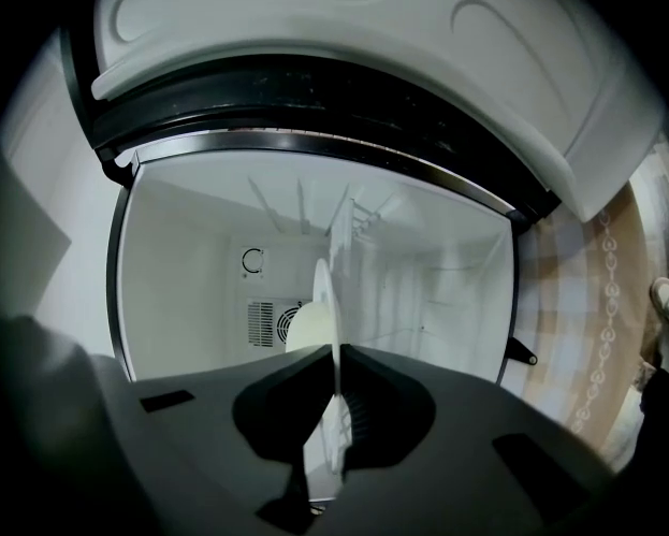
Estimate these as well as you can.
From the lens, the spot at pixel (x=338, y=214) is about 18 centimetres away.
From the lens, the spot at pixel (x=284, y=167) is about 10 centimetres away.
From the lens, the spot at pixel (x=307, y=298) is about 29 centimetres away.
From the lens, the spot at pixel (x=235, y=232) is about 25 centimetres away.
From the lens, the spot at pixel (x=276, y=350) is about 28 centimetres away.
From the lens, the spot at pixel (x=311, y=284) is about 30 centimetres away.
